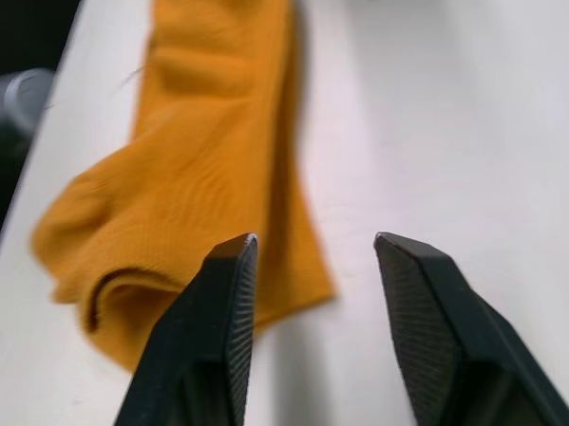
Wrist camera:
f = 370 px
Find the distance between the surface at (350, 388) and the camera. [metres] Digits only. 0.12
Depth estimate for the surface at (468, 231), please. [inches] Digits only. 5
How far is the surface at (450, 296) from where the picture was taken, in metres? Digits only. 0.07
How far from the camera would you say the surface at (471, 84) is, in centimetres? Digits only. 15
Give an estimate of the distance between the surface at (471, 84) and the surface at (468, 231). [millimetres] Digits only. 66
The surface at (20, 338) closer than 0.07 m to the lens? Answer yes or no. no
